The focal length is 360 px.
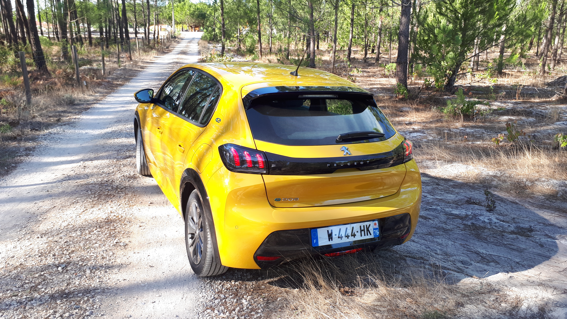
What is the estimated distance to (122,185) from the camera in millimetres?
4887

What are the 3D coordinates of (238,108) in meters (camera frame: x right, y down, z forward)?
(-0.33, -0.37, 2.62)

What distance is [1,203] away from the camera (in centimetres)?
419

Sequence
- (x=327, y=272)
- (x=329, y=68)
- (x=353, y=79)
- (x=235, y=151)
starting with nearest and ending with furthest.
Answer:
1. (x=235, y=151)
2. (x=327, y=272)
3. (x=353, y=79)
4. (x=329, y=68)

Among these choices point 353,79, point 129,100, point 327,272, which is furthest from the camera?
point 353,79

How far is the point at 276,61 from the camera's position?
29.4 metres

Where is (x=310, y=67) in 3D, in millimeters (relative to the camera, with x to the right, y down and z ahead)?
(1555, -5347, 20812)

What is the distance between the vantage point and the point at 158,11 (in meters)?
60.2

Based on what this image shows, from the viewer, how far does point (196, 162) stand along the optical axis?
276 cm

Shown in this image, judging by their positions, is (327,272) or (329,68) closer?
(327,272)

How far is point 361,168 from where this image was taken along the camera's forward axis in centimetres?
252

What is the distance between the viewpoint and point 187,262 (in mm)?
3141

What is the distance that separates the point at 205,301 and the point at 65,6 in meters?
36.7

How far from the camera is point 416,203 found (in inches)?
110

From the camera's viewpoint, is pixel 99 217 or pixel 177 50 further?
pixel 177 50

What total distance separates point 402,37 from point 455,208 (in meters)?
8.99

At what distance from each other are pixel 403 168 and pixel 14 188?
4.79 metres

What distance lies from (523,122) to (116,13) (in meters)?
50.4

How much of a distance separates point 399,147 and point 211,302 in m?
1.84

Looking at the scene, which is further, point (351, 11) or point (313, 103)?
point (351, 11)

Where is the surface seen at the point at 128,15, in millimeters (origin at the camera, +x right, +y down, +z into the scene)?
(-27771, -25721, 64500)

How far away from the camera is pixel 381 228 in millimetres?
2621

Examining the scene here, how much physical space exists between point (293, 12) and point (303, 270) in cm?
1962
